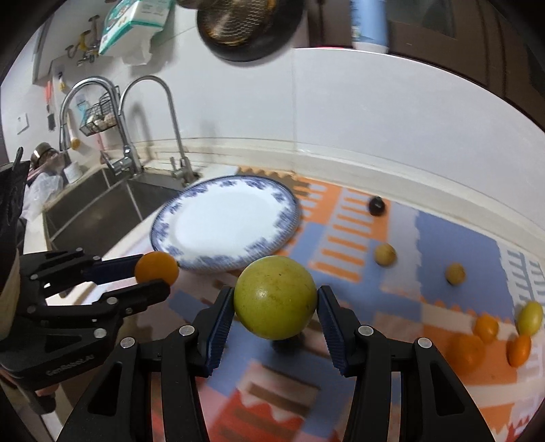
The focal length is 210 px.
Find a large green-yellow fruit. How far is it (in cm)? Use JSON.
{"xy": [275, 303], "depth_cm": 9.9}
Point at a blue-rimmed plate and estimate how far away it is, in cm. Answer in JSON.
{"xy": [225, 223], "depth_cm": 28.6}
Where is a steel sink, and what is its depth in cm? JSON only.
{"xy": [102, 204], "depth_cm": 42.2}
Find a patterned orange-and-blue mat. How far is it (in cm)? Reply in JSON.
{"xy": [443, 238], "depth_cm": 24.0}
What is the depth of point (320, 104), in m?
0.30
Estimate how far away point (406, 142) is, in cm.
26.9
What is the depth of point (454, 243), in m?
0.23
